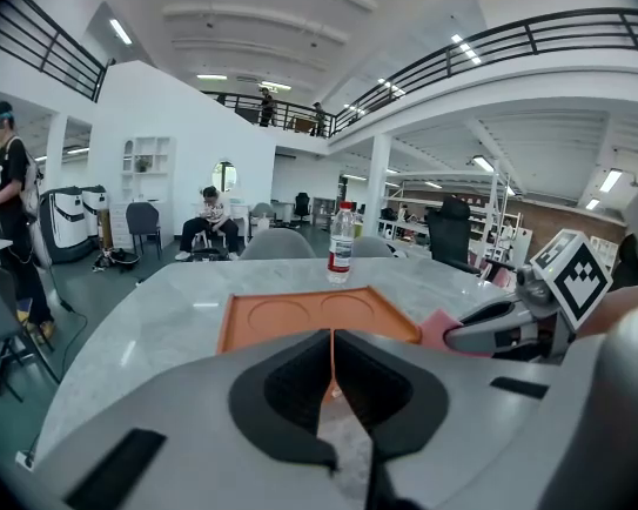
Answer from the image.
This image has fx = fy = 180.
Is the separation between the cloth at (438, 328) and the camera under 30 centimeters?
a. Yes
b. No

a

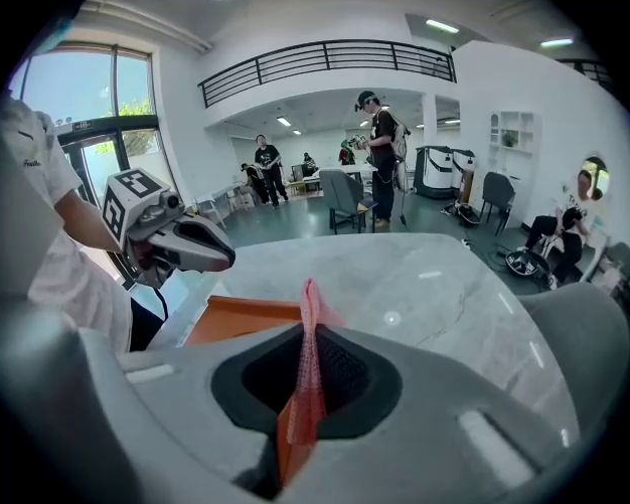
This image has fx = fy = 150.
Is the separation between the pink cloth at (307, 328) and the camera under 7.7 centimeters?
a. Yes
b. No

b

